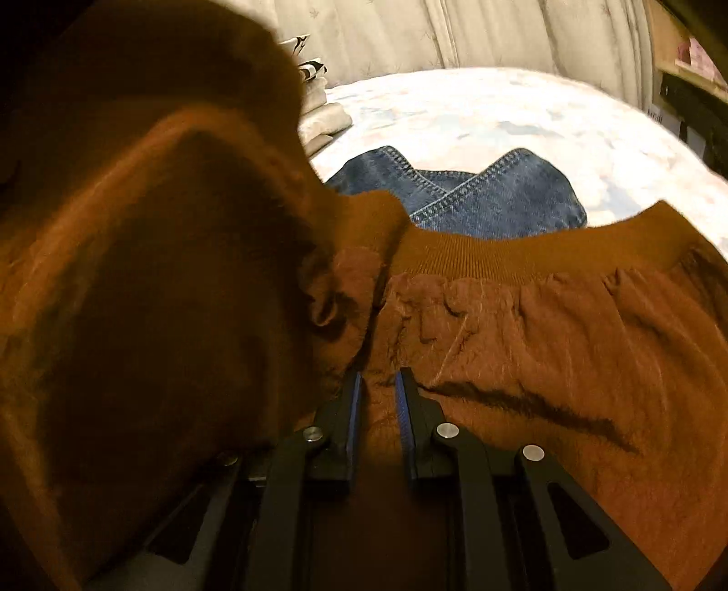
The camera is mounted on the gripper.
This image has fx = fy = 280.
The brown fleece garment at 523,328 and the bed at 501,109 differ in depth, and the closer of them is the brown fleece garment.
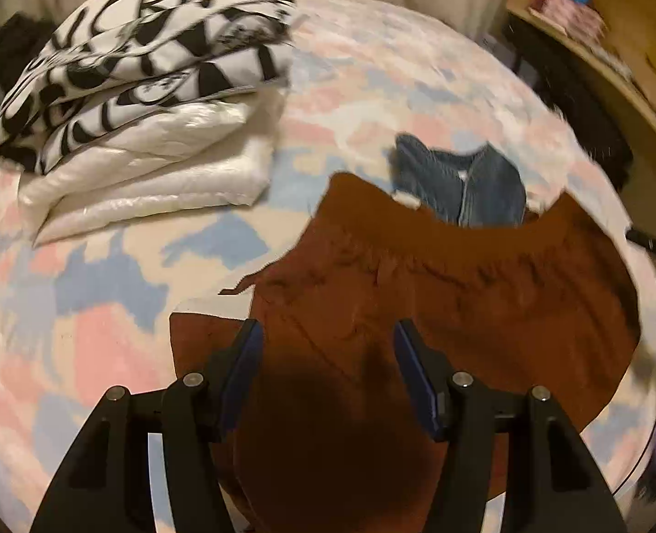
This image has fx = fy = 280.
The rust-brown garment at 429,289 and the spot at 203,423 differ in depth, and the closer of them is the spot at 203,423.
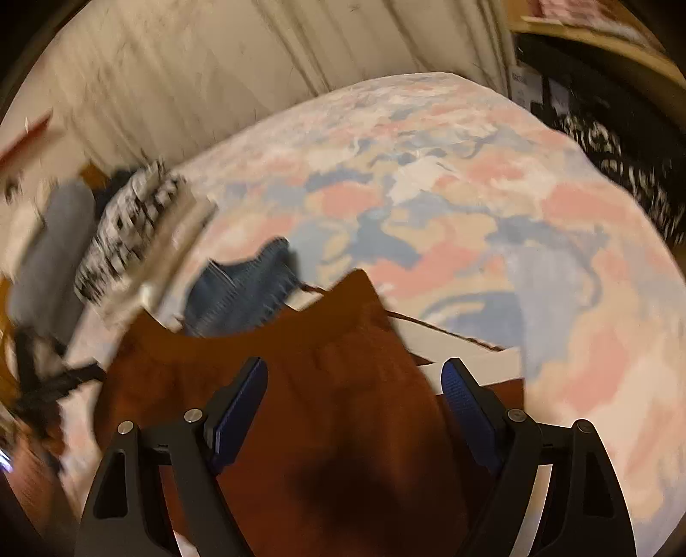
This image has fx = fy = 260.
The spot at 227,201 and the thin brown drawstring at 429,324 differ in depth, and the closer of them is the thin brown drawstring at 429,324.
